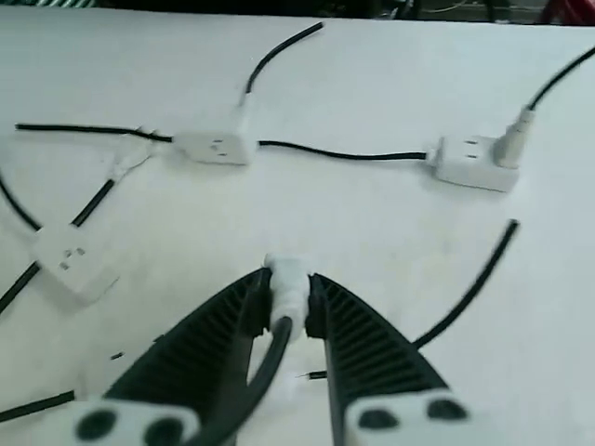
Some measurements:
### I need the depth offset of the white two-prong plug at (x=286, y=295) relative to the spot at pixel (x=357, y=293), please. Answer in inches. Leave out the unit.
-4.7

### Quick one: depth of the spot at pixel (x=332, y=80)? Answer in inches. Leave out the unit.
13.2

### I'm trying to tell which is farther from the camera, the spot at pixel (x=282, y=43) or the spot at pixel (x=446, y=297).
spot at pixel (x=282, y=43)

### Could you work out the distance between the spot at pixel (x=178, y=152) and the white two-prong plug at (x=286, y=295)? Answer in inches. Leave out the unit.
8.5

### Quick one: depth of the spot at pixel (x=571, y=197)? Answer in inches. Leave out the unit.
10.4

